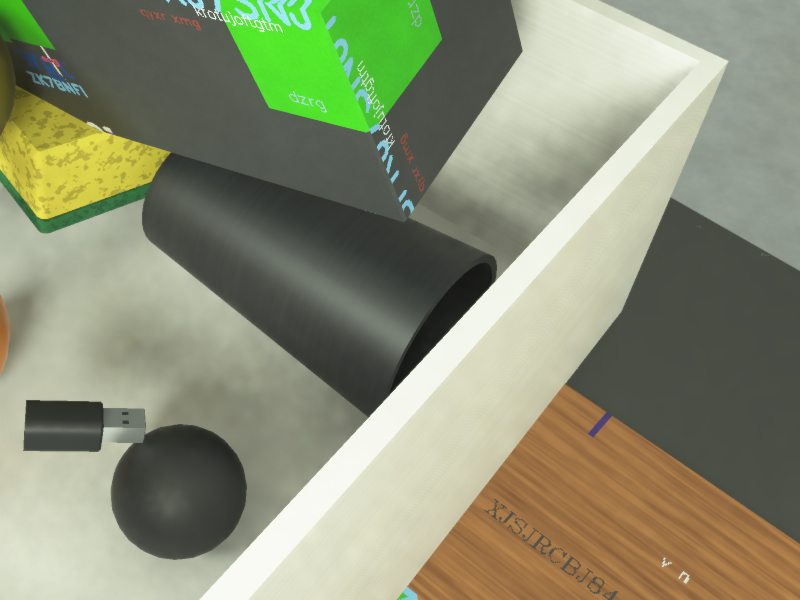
Question: Between the cup located at (317, 272) and the plug located at (79, 425), what's the distance? Answer in inches.
Answer: 3.4 in.

Question: The plug — how wide is it in reality? Answer in inches.
Answer: 0.6 in.

Question: Looking at the ball located at (178, 492), how wide is it? Answer in inches.
Answer: 1.5 in.

Question: How much length does the plug have? Answer in inches.
Answer: 1.3 in.

